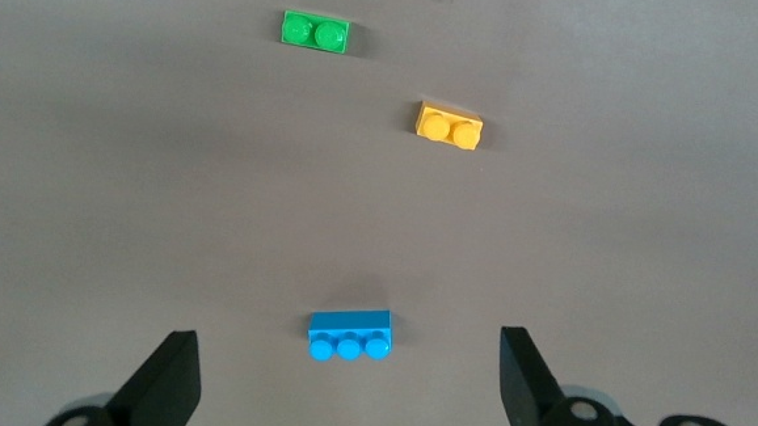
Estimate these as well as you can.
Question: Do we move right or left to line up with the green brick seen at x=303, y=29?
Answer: left

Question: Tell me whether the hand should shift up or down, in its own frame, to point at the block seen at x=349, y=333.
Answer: down

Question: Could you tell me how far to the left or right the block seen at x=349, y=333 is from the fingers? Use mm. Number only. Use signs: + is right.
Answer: -30

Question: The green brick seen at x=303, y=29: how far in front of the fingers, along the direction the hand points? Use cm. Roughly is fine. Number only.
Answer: 33

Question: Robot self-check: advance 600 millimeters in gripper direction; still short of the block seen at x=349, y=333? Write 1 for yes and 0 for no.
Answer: 0

